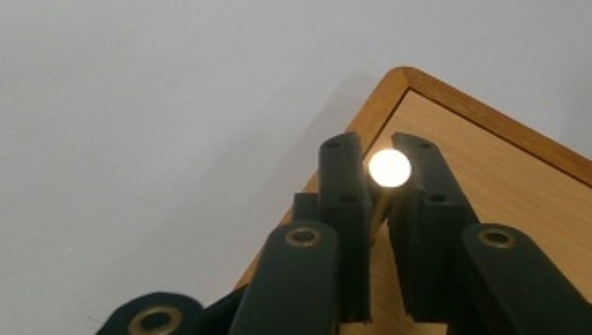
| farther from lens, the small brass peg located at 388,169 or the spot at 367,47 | the spot at 367,47 |
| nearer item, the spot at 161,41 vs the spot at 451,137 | the spot at 451,137 |
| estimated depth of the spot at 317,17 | 173 mm |
